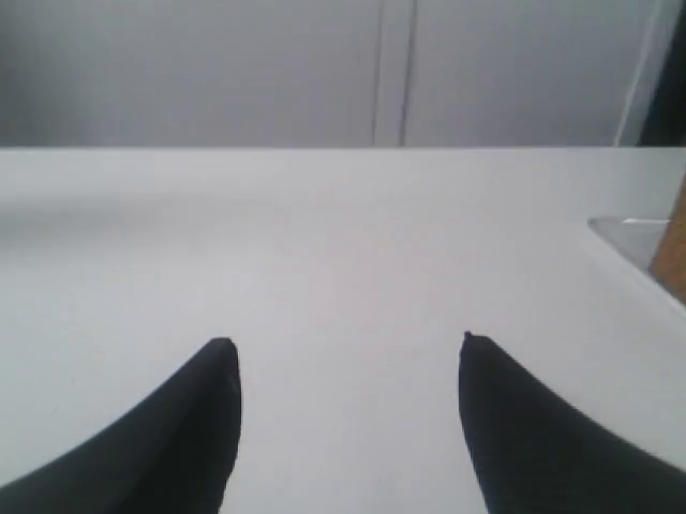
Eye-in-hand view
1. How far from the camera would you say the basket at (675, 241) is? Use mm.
About 410 millimetres
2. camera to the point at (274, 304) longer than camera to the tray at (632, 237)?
No
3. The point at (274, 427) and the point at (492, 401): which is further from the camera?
The point at (274, 427)
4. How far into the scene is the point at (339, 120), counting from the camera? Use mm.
About 826 millimetres
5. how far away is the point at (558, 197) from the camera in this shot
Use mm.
About 611 millimetres
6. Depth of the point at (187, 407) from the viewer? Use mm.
About 88 millimetres
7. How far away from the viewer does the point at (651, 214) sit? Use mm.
About 583 millimetres
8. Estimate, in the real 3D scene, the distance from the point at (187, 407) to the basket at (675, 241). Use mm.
About 429 millimetres
